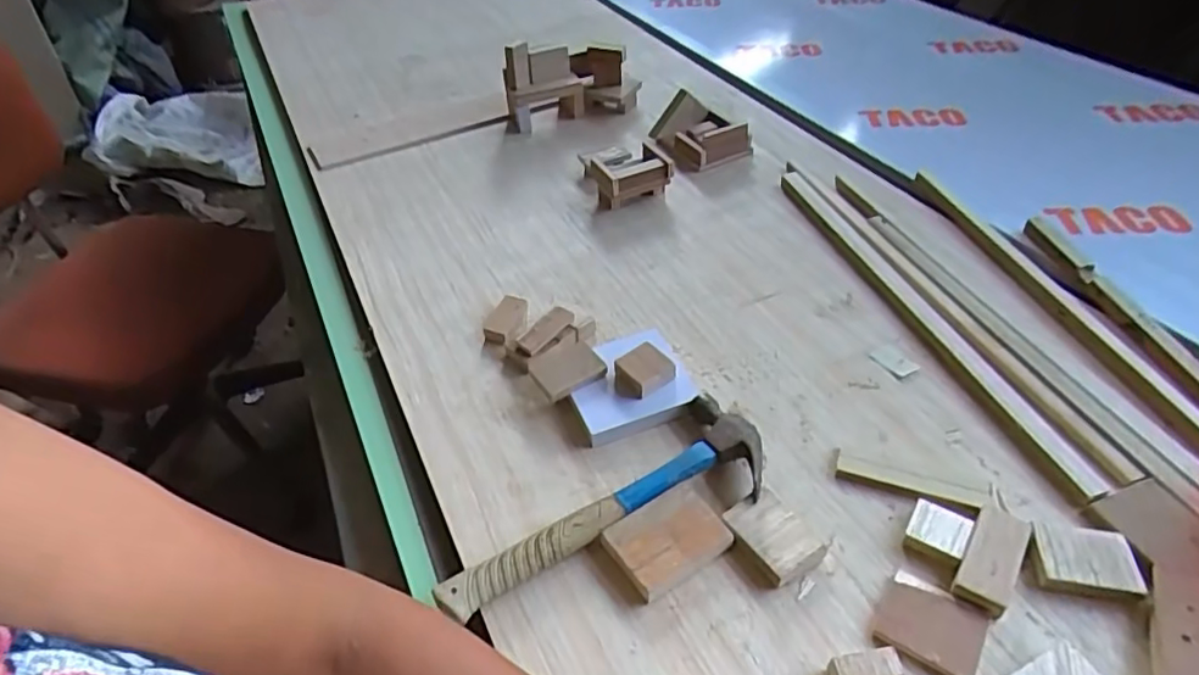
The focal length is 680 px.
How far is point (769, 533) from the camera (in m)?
0.517
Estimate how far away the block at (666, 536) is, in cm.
53.0
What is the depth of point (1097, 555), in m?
0.497
